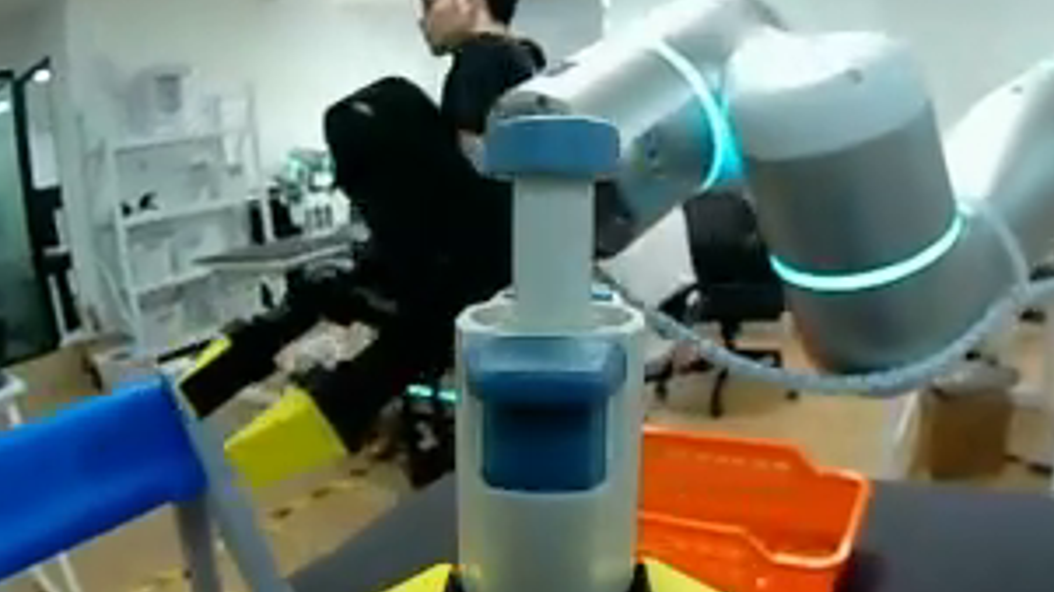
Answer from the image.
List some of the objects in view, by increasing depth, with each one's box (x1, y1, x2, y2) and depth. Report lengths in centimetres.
1. cardboard box: [917, 361, 1015, 480], 200.3 cm
2. black office chair: [651, 193, 784, 417], 305.4 cm
3. cardboard box: [84, 336, 154, 392], 378.9 cm
4. cardboard box: [11, 343, 98, 417], 432.5 cm

